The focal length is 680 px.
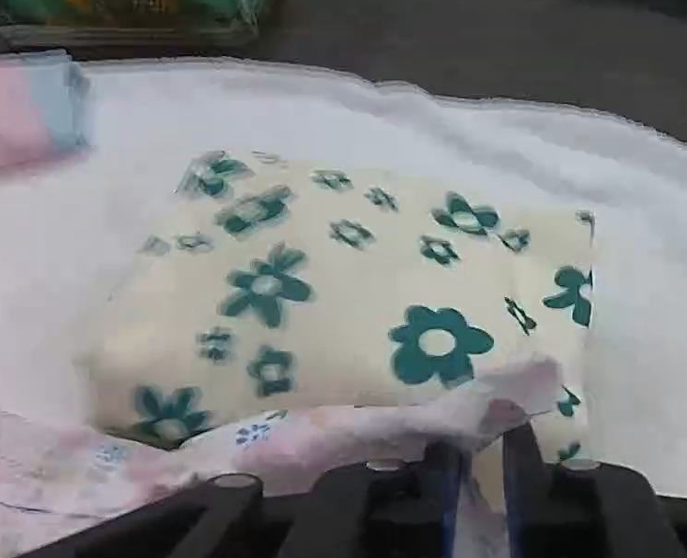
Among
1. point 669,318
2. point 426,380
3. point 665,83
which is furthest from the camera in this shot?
point 665,83

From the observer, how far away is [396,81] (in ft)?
1.690

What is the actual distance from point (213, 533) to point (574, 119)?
0.436m

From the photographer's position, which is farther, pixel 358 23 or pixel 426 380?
pixel 358 23

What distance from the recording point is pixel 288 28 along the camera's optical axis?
61.9 cm

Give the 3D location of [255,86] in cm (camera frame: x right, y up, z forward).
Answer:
(-6.8, 13.9, 48.7)

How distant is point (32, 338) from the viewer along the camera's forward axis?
28.2 cm

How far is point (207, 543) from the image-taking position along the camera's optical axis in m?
0.074

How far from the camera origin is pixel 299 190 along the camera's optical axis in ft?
0.853

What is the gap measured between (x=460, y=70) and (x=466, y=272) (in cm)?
36.0

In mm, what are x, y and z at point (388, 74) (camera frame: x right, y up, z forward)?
(32, 162, 528)

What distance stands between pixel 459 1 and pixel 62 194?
0.528m

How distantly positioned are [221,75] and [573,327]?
0.364 m

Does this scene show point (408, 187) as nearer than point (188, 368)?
No

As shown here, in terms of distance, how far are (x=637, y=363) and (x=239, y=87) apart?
0.344 m

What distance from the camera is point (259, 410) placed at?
0.211 metres

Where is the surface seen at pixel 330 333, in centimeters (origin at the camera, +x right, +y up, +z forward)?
(-0.4, -1.7, 21.1)

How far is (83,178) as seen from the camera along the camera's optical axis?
1.274 ft

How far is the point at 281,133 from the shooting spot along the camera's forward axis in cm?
43.3

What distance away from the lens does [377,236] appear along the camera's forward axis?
23.7 cm

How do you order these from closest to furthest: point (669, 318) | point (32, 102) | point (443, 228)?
point (443, 228), point (669, 318), point (32, 102)

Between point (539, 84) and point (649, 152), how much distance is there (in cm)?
13.8

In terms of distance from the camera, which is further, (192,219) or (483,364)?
(192,219)
